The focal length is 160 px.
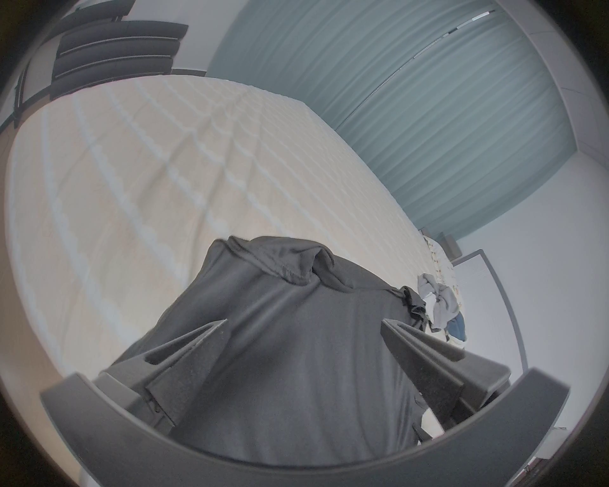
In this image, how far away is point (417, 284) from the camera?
0.57m

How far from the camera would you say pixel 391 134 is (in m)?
1.12

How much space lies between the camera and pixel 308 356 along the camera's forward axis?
0.17 meters

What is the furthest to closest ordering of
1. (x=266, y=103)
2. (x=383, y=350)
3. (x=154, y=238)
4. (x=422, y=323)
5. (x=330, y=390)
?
1. (x=266, y=103)
2. (x=422, y=323)
3. (x=383, y=350)
4. (x=330, y=390)
5. (x=154, y=238)

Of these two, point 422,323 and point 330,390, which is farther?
point 422,323

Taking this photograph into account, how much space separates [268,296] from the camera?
17.8cm

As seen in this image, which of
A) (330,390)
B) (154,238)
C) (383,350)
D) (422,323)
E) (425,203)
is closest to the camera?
(154,238)

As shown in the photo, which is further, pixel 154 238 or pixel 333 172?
pixel 333 172

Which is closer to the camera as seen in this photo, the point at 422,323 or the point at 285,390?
the point at 285,390

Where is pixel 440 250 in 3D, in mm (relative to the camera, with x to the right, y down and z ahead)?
(1120, 63, 1103)

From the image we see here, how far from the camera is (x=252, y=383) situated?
123 millimetres

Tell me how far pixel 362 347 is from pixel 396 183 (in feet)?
5.05

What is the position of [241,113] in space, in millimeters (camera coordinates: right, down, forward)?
(-165, -348, 353)

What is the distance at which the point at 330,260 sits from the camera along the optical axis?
21.2cm

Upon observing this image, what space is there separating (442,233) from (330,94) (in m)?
1.80

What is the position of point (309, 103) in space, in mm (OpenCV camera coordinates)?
(52, -1223, 1176)

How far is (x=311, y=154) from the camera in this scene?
48.1cm

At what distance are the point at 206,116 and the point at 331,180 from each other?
0.37m

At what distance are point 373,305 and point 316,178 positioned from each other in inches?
13.05

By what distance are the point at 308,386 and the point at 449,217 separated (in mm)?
1946

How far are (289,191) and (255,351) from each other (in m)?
0.27

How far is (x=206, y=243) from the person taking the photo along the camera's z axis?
0.550 ft

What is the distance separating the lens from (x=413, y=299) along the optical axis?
0.39 metres
